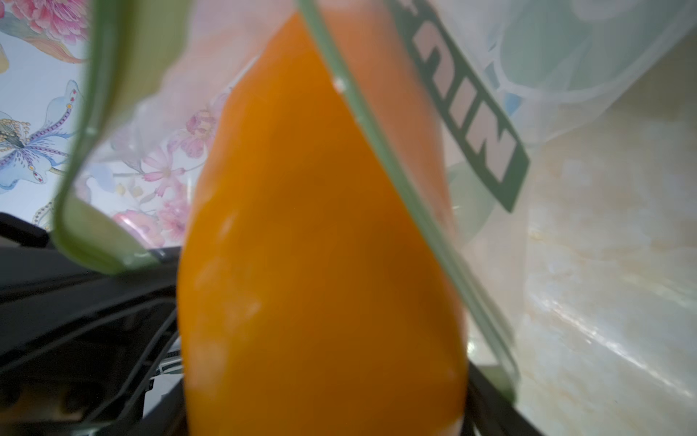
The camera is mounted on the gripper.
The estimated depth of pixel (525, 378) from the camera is 203 mm.
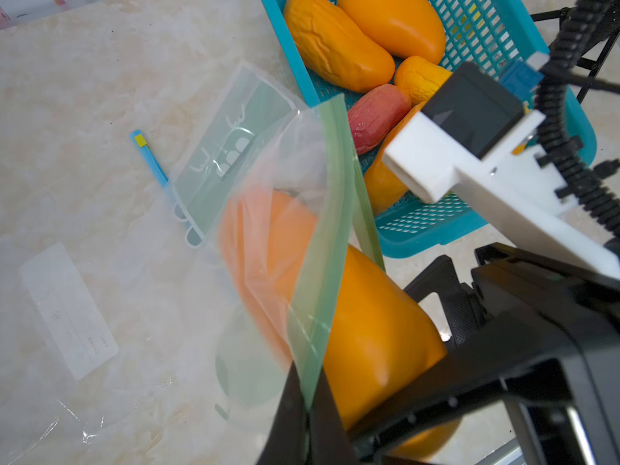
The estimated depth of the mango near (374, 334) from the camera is 94 mm.
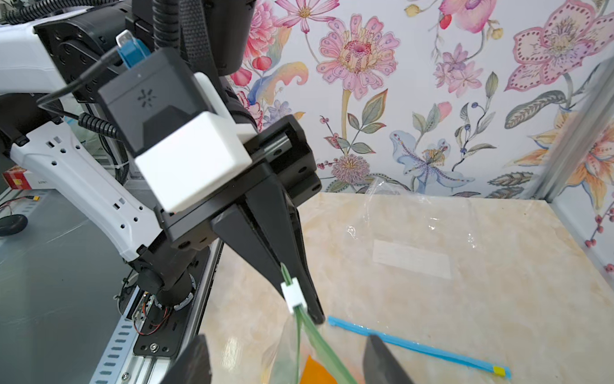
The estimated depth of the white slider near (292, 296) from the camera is 156 mm.
